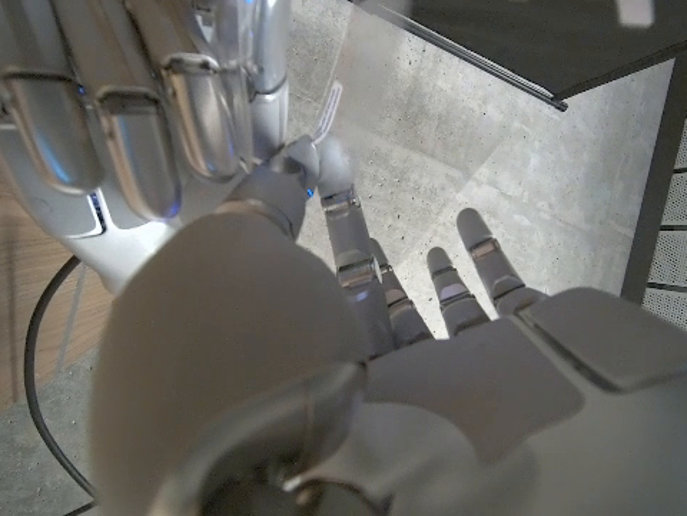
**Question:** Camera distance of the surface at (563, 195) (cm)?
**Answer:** The surface at (563, 195) sits about 96.1cm away.

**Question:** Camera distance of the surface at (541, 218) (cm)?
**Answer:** The surface at (541, 218) sits about 95.6cm away.

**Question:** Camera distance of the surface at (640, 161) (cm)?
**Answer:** The surface at (640, 161) sits about 100.7cm away.

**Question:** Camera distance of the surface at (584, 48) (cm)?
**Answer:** The surface at (584, 48) sits about 60.7cm away.

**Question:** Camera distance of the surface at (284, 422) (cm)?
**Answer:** The surface at (284, 422) sits about 4.7cm away.

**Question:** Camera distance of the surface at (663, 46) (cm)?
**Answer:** The surface at (663, 46) sits about 53.6cm away.

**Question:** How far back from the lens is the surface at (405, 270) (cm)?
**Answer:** About 90.2cm from the camera.

